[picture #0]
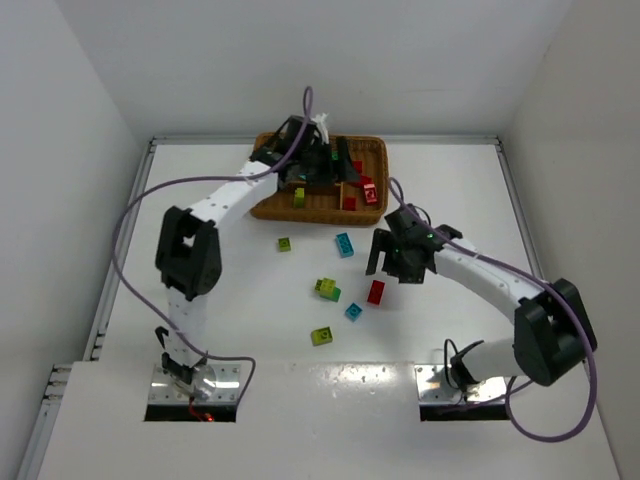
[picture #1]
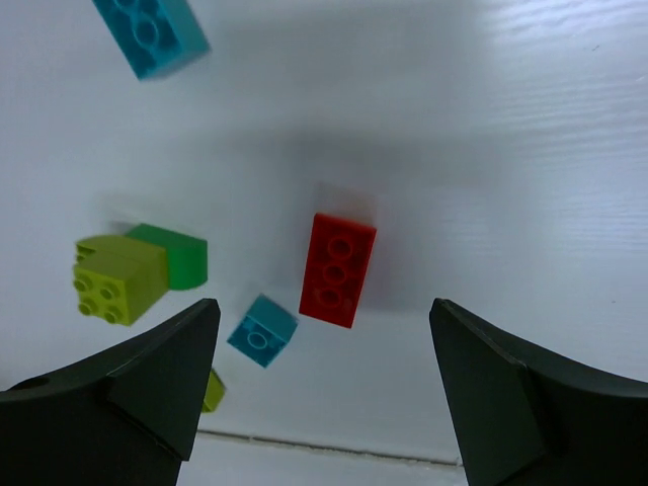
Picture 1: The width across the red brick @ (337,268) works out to 3.2 centimeters.
